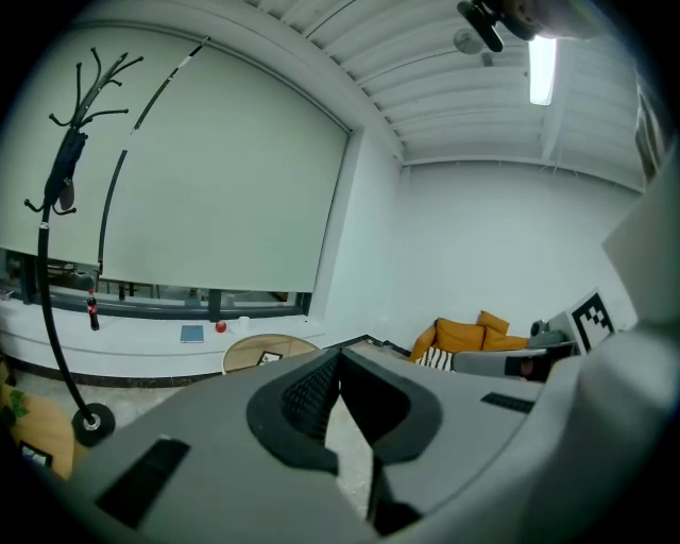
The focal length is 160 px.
From the viewpoint of this shot, is pixel (427, 203) under 4m away? (Y/N)
Y
Report the depth value at pixel (214, 208). Reply in plain English.
Pixel (214, 208) sits about 0.86m away.
Which is nearer in depth, pixel (341, 236) or pixel (409, 207)? Reply in plain English.
Pixel (341, 236) is in front.
What depth does the camera see pixel (361, 202) at? Reply in plain English.
Around 1.60m.
